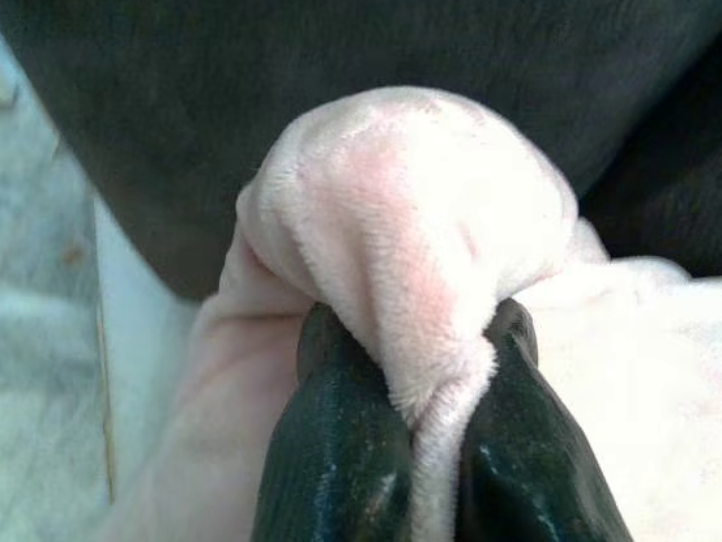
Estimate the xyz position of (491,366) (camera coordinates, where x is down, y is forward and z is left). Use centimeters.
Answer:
(1.1, 6.2, -1.5)

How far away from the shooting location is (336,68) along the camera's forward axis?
144 mm

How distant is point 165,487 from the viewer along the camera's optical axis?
0.363 ft

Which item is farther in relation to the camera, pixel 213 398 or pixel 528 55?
pixel 528 55

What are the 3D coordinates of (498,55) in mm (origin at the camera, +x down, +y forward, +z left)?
(-56, 135, -35)

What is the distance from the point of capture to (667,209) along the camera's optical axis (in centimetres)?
16.0

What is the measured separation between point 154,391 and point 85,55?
28.2 cm

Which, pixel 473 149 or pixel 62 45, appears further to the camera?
pixel 62 45

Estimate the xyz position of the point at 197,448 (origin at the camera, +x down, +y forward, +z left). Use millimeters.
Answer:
(37, 110, 34)

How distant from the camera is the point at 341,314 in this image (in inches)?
2.61

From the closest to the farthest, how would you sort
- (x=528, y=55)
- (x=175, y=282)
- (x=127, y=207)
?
(x=528, y=55)
(x=127, y=207)
(x=175, y=282)

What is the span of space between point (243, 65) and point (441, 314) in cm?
11.5

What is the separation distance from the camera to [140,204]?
21.1 centimetres

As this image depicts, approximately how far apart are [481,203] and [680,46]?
0.107 meters

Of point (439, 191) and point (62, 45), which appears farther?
point (62, 45)

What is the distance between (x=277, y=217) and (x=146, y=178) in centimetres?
14.3

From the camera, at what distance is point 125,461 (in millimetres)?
355

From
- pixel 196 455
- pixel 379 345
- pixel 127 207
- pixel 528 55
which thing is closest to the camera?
pixel 379 345

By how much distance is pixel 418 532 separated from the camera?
0.060m

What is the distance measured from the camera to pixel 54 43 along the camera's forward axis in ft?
0.498

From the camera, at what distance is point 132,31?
5.63 inches
